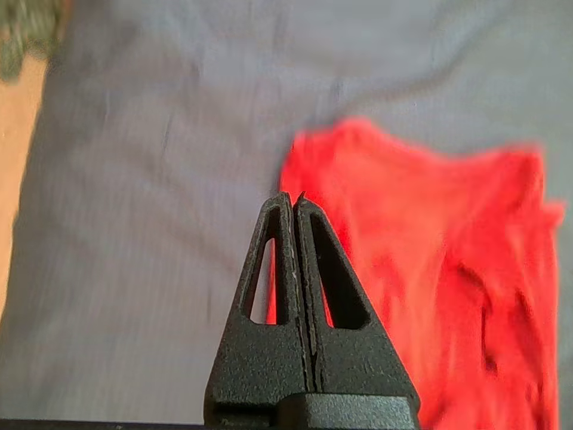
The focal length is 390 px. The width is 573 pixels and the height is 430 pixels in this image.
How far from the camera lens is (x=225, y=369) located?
0.072m

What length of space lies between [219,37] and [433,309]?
30.5 centimetres

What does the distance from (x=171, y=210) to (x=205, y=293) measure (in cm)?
7.0

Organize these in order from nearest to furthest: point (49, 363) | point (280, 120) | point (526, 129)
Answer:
point (49, 363) → point (280, 120) → point (526, 129)

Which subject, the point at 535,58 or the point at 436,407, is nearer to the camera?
the point at 436,407

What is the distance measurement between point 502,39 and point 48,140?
479 mm

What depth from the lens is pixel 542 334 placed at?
374mm

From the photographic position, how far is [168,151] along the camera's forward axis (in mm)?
305

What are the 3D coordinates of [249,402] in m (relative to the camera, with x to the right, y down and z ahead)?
(-0.007, 0.033, 0.068)

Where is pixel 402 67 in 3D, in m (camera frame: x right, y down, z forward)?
(0.116, -0.150, 0.406)

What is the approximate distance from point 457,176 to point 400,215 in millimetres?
76

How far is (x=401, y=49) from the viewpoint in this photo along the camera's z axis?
0.409m

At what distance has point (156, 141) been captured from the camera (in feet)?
0.989

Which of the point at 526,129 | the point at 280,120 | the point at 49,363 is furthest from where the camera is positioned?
the point at 526,129

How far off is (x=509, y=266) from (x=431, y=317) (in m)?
0.096

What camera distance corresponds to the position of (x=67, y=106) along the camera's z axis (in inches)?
10.87

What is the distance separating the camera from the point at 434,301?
1.147 ft

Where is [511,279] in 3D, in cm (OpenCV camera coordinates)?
(20.7, 6.0, 37.3)

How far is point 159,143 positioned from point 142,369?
0.173 metres

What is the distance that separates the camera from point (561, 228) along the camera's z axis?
1.428 ft

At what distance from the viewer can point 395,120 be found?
15.58 inches

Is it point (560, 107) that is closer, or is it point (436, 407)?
point (436, 407)
